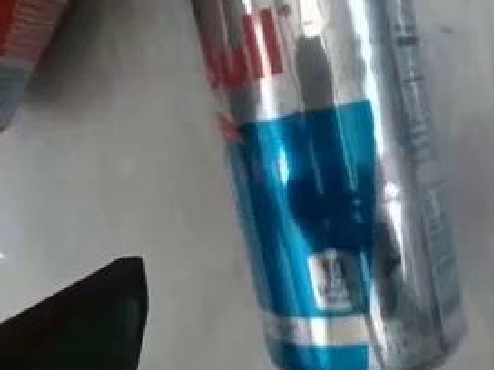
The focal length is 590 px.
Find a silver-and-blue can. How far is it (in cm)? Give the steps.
Location: (322, 133)
Endpoints: (223, 132), (426, 97)
Apparent size = sqrt((426 - 223)**2 + (132 - 97)**2) = 206 px
True size ~ 5.0 cm
Distance = focal length * true size / apparent size = 590 * 5.0 / 206 = 14.3 cm
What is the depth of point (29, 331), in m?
0.074
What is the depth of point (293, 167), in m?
0.133
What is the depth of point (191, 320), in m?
0.204
